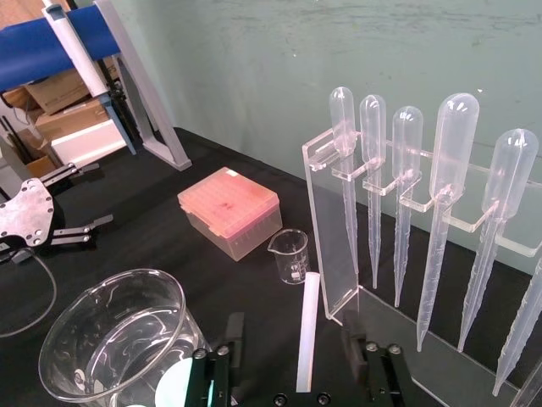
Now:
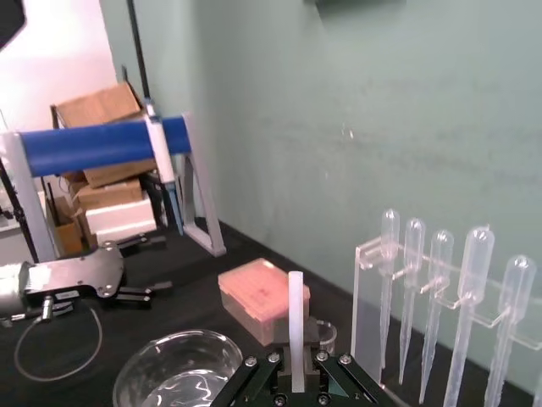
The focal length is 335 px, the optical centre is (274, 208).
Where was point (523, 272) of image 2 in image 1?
[521, 153]
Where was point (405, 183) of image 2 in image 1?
[383, 52]
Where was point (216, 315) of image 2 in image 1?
[185, 235]
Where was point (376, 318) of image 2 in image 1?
[341, 223]
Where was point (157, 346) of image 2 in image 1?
[92, 296]
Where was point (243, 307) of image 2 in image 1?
[207, 225]
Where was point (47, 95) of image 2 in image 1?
out of view
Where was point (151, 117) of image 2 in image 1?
[49, 10]
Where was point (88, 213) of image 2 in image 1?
[54, 143]
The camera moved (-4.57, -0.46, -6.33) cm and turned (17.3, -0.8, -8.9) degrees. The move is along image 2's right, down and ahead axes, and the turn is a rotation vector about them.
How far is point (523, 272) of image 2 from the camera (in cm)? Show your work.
In image 1: (521, 153)
Lens distortion: small
With the camera's turn undone = (521, 153) rotated by (-17.3, 0.8, 8.9) degrees = (529, 295)
Parallax in y = 295 - 272 = 23 px
Pixels from centre = 295 - 208 = 87 px
Depth = (focal length * move down - pixels from centre * move ahead) / parallax = (335 * (-0.46) - 87 * (-6.33)) / 23 = (-154.1 - (-550.71)) / 23 = 396.61 / 23 = 17.2 cm
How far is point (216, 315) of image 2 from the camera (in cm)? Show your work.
In image 1: (185, 235)
Lens distortion: small
With the camera's turn undone = (185, 235) rotated by (-17.3, 0.8, 8.9) degrees = (173, 327)
Parallax in x = 173 - 216 = -43 px
Pixels from centre = 173 - 274 = -101 px
Depth = (focal length * move right - pixels from centre * move ahead) / parallax = (335 * (-4.57) - (-101) * (-6.33)) / (-43) = (-1530.95 - 639.33) / (-43) = -2170.28 / (-43) = 50.5 cm
